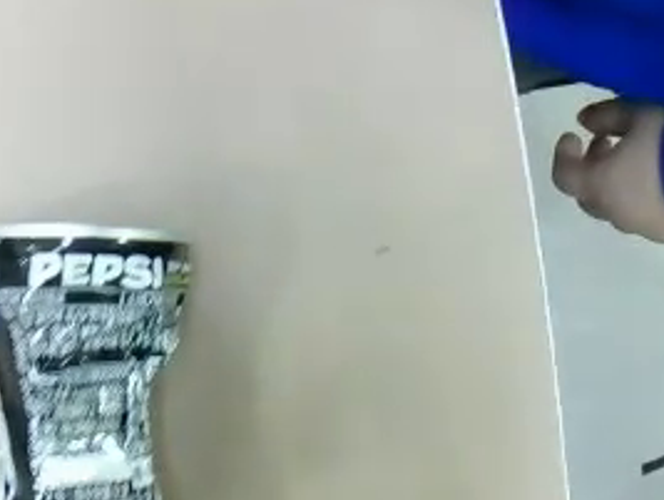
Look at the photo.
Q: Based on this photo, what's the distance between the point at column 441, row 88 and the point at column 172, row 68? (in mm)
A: 73
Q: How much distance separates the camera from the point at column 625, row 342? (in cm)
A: 125.2
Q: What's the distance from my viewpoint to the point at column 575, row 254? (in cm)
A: 122.7
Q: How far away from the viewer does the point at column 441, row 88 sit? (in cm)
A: 24.5
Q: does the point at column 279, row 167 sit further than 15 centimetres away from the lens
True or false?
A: true
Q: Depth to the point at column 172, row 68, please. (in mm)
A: 225
